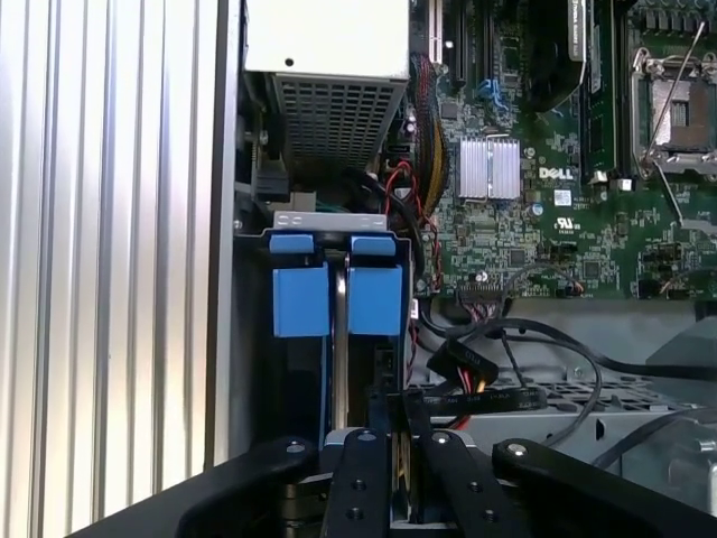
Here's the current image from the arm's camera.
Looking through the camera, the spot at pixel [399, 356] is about 17.7 cm away.
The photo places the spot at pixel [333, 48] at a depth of 16.7 cm.
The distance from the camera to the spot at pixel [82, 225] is 30.5 cm.
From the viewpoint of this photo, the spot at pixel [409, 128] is 30.5 cm away.
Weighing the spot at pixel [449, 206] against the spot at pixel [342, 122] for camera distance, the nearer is the spot at pixel [342, 122].
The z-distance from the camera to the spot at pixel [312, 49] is 16.6 cm.
